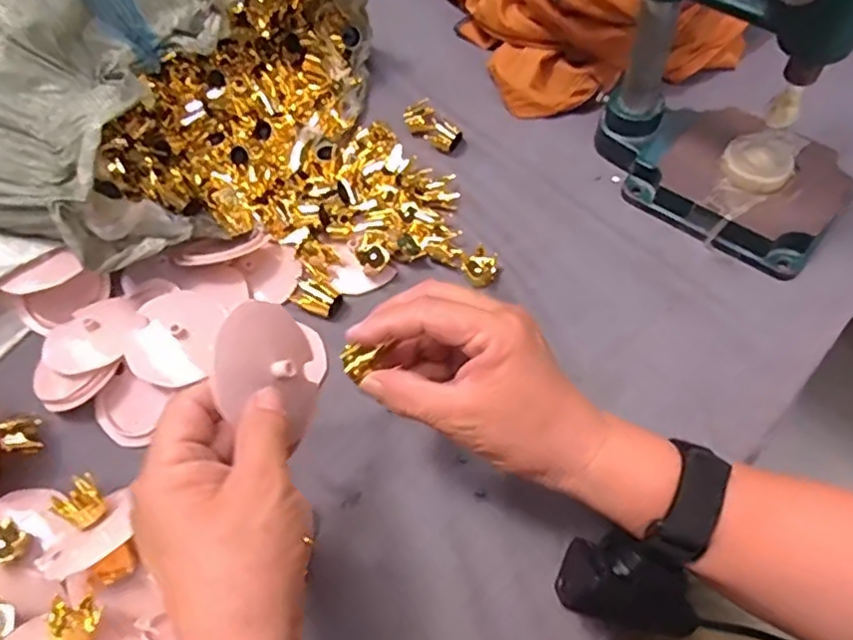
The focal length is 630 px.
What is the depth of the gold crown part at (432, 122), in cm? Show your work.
Endpoints: (408, 106), (455, 149)
Actual size ≈ 6.0 cm
Size in the image = √((455 - 408)² + (149 - 106)²) = 64 px
Distance = focal length × actual size / size in the image = 630 × 6.0 / 64 = 59.1 cm
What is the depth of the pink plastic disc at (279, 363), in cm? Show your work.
Endpoints: (281, 305), (232, 425)
Actual size ≈ 6.8 cm
Size in the image = √((281 - 232)² + (425 - 305)²) = 130 px
Distance = focal length × actual size / size in the image = 630 × 6.8 / 130 = 33.0 cm
